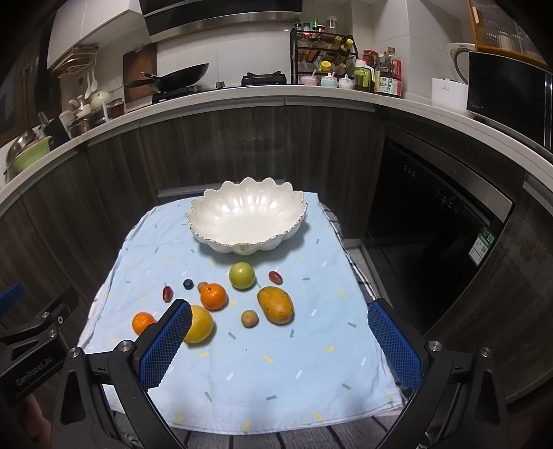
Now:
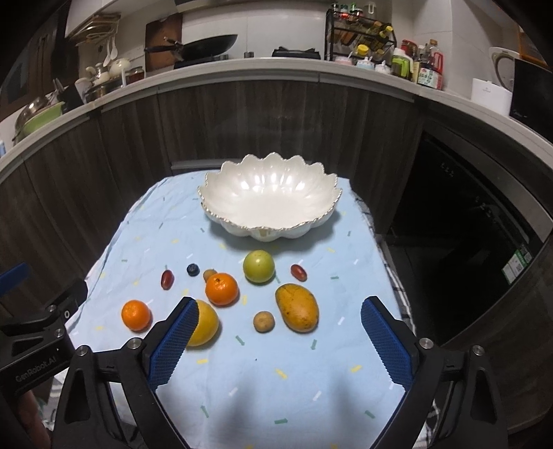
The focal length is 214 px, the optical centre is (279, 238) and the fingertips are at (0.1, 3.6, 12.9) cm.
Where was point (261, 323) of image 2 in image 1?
[247, 319]
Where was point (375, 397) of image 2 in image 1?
[349, 372]
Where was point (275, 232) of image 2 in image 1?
[252, 246]
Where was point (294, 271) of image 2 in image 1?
[272, 277]
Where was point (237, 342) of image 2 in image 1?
[230, 337]
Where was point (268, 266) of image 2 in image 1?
[249, 274]
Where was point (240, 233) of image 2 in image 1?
[224, 250]
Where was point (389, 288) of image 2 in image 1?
[354, 282]
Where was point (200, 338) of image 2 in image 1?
[199, 336]
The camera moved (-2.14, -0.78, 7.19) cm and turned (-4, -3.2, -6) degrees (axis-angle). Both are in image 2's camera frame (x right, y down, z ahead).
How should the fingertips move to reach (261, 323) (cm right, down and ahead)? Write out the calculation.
Same point in image 1: (247, 319)
Lens distortion: small
Corrected for the turn = (247, 319) rotated by (4, 3.2, 6) degrees = (252, 299)
Disparity in y = 299 − 323 = -24 px
Pixels from centre = 299 − 238 = 61 px
Depth = (focal length × move down − pixels from centre × move ahead) ÷ disparity = (214 × (-0.78) − 61 × 7.19) ÷ (-24) = (-166.92 − 438.59) ÷ (-24) = -605.51 ÷ (-24) = 25.2 cm
Right of the camera ≈ -2.2 cm
Down from the camera ≈ 10.6 cm
Offset = (right, down, depth) − fingertips = (-2.2, 10.6, 25.2) − (0.1, 3.6, 12.9) = (-2.3, 7.0, 12.3) cm
Between the fingers? no
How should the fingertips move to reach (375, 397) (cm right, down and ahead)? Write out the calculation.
Same point in image 1: (349, 372)
Lens distortion: too large to triangulate
Estimated depth ≈ 18.4 cm
Right of the camera ≈ 11.6 cm
Down from the camera ≈ 19.2 cm
Offset = (right, down, depth) − fingertips = (11.6, 19.2, 18.4) − (0.1, 3.6, 12.9) = (11.5, 15.6, 5.5) cm
Between the fingers? no
